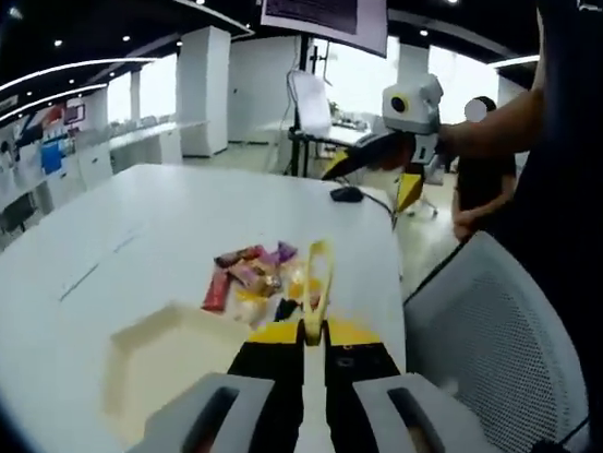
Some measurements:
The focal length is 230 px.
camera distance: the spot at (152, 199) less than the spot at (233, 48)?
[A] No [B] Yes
B
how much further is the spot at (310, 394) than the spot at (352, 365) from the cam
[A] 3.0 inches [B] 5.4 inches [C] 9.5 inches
B
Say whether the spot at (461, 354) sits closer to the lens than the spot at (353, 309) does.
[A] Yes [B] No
A
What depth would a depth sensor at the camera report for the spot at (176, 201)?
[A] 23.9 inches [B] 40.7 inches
A
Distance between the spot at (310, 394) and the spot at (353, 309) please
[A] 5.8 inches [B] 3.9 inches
A
